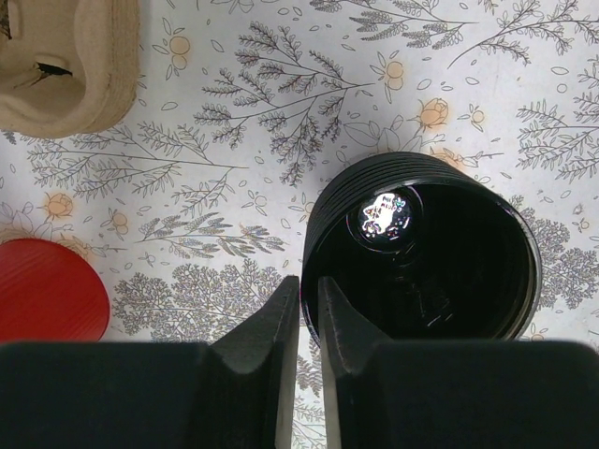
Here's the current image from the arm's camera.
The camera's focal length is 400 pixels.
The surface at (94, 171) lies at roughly 0.29 metres from the camera.
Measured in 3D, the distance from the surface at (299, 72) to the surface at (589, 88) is 0.19 metres.
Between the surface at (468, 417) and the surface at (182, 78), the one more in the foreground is the surface at (468, 417).
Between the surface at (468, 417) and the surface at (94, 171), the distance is 0.31 metres.
